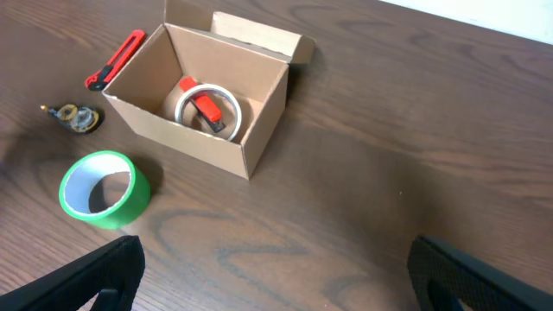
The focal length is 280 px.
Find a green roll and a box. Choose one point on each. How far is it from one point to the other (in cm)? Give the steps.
Green roll: pixel (104, 163), depth: about 37.1 cm
Box: pixel (210, 46), depth: about 39.3 cm
Difference in the image plane: about 21.3 cm
Depth difference = 39.3 - 37.1 = 2.2 cm
Distance = sqrt(difference in the image plane^2 + depth difference^2) = sqrt(21.3^2 + 2.2^2) = 21.4 cm
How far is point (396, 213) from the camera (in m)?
0.374
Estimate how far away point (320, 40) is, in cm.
52.3
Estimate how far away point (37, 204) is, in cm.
37.5
